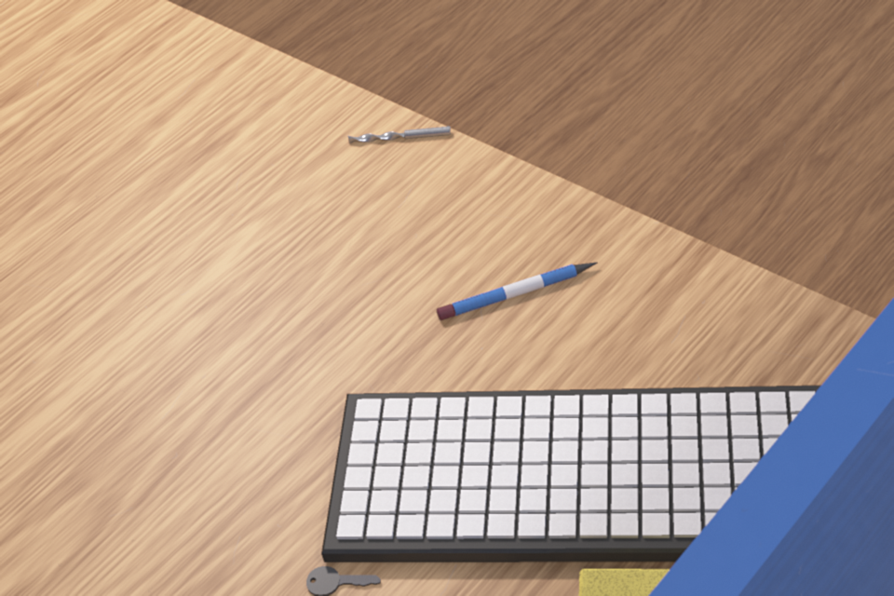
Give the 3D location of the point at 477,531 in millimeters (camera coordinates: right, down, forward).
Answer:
(19, 144, 966)

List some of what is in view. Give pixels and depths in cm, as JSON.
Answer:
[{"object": "key", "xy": [333, 581], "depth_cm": 97.0}]

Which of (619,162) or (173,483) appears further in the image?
(619,162)

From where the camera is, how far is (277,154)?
1.266 meters

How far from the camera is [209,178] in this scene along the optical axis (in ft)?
4.119

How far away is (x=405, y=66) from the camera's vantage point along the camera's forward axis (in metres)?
2.633

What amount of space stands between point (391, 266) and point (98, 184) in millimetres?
273

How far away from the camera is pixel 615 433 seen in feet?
3.298

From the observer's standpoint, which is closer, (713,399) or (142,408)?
(713,399)

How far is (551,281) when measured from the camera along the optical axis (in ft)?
3.678

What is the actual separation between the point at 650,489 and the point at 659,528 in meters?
0.030

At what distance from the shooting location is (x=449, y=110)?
253.9 cm

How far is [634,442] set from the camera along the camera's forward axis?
0.998 metres

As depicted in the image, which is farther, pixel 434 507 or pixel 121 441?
pixel 121 441

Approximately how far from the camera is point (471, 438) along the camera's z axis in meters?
1.017

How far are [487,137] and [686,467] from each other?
5.075 feet

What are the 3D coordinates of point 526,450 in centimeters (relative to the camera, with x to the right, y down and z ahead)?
(5.1, 9.8, 100.5)

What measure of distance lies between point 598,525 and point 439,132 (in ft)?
1.353
